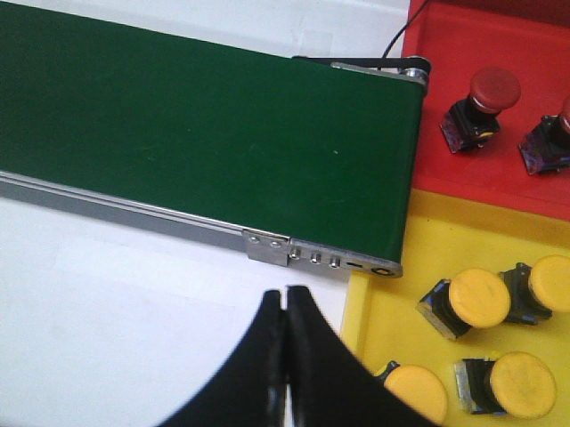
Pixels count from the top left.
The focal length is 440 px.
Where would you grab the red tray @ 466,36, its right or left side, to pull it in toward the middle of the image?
left

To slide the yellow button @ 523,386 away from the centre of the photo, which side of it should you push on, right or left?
left

